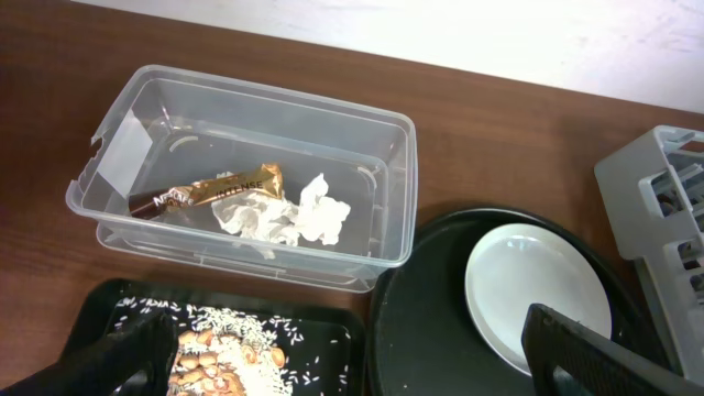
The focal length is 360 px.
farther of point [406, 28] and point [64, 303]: point [406, 28]
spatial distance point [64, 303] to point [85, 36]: 40 cm
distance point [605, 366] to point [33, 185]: 55 cm
